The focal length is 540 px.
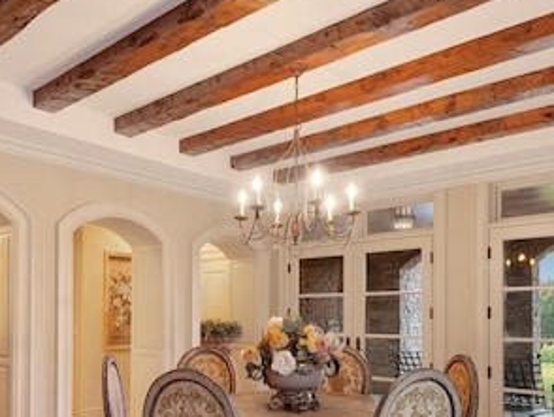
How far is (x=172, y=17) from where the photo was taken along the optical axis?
8.81 ft

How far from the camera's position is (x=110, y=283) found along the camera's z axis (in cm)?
618

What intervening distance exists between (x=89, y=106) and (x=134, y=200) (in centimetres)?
102

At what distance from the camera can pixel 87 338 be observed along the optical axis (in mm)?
5919

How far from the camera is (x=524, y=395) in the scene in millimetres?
4279

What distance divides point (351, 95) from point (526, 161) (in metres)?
1.84

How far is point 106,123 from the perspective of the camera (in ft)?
13.6

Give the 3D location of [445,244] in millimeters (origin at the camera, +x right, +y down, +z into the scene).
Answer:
(1538, 355, 4888)

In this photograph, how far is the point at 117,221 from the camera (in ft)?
15.7

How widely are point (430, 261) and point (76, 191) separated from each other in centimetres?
317

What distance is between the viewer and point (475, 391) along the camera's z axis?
2798mm

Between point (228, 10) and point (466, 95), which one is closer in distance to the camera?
point (228, 10)

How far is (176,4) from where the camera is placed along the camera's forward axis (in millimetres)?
2694

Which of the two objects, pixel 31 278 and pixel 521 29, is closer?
pixel 521 29

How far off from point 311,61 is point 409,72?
1.96 ft

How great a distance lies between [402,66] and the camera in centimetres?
325

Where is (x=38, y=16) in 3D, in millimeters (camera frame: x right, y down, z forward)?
(-1103, -856, 2691)

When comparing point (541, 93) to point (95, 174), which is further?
point (95, 174)

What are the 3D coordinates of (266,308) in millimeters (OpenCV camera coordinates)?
(-119, 1150, 5926)

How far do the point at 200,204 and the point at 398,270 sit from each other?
2.06m

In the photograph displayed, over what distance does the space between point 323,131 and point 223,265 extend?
8.91ft

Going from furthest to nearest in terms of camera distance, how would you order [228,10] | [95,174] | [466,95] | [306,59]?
1. [95,174]
2. [466,95]
3. [306,59]
4. [228,10]

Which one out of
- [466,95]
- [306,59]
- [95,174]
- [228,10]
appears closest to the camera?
[228,10]
